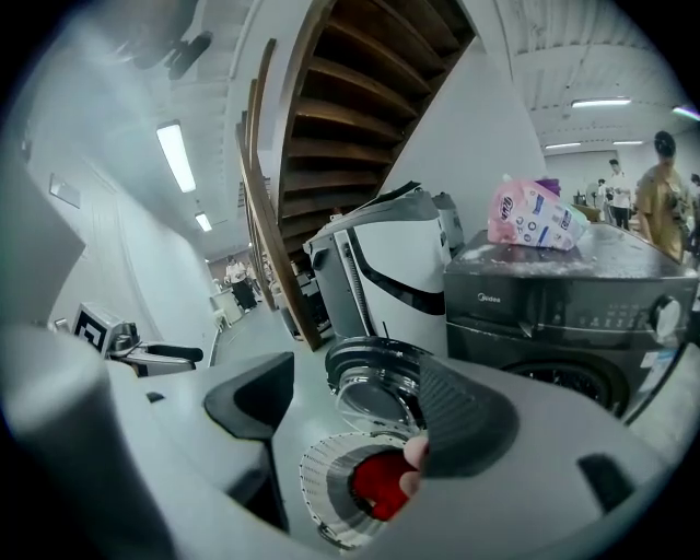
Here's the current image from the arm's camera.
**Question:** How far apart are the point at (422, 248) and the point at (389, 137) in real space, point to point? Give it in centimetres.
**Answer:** About 135.1 centimetres

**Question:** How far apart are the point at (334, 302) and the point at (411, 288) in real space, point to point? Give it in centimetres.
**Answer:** About 42.6 centimetres

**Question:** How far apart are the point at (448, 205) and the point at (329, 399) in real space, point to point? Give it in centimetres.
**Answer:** About 166.4 centimetres

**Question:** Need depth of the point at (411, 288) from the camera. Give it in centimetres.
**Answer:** About 60.1 centimetres

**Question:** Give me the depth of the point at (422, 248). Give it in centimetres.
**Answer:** About 56.5 centimetres

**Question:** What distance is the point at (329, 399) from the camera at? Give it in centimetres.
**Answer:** About 98.9 centimetres

